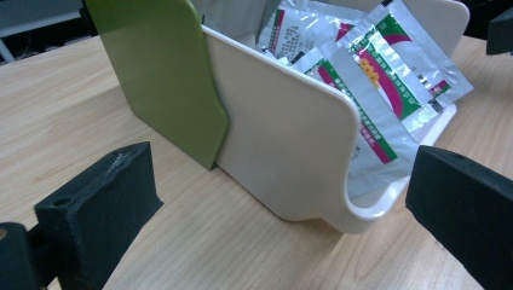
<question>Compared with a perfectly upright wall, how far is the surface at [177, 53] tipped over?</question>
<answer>1°.</answer>
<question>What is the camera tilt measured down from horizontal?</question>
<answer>45°.</answer>
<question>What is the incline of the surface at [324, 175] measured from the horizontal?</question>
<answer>90°.</answer>
